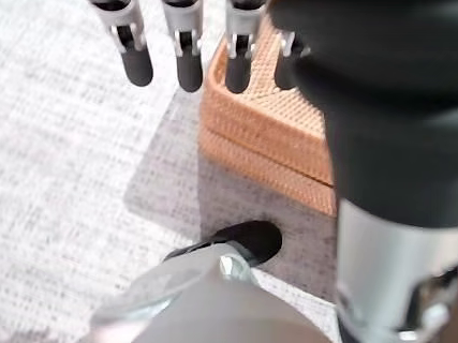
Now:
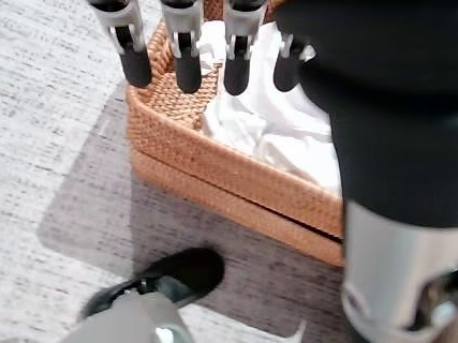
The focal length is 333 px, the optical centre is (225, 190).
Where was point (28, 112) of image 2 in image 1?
[113, 100]
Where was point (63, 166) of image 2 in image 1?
[142, 145]
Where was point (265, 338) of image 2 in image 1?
[320, 304]
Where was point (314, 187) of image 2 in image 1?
hidden
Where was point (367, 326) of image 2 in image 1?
on the gripper
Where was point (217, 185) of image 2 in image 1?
[277, 157]
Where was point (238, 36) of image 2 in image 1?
on the gripper
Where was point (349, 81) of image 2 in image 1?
on the gripper
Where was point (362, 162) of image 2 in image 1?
on the gripper
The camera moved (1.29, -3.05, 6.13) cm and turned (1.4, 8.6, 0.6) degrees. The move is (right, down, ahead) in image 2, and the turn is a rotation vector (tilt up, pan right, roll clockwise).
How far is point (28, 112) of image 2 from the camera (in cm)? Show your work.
In image 1: (113, 100)
Lens distortion: small
With the camera's turn undone = (113, 100) rotated by (-1.4, -8.6, -0.6) degrees = (54, 105)
Shift in x = 54 - 28 = 26 px
Pixels from centre = 54 - 225 = -171 px
Depth = (focal length * move right - pixels from centre * move ahead) / shift = (333 * 1.29 - (-171) * 6.13) / 26 = (429.57 - (-1048.23)) / 26 = 1477.8 / 26 = 56.8 cm
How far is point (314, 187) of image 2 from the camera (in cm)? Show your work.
In image 1: hidden, so can't triangulate
Depth: about 33.7 cm
